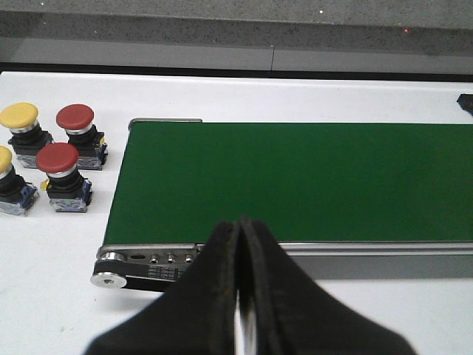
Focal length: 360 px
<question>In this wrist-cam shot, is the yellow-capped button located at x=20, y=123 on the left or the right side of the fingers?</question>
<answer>Left.</answer>
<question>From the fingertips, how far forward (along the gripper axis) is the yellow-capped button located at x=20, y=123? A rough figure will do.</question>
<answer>0.28 metres in the pointing direction.</answer>
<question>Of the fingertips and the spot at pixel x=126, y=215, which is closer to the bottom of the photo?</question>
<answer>The fingertips are nearer the bottom of the photo than the spot at pixel x=126, y=215.</answer>
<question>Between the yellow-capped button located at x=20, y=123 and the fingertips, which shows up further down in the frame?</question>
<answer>The fingertips are further down in the frame.</answer>
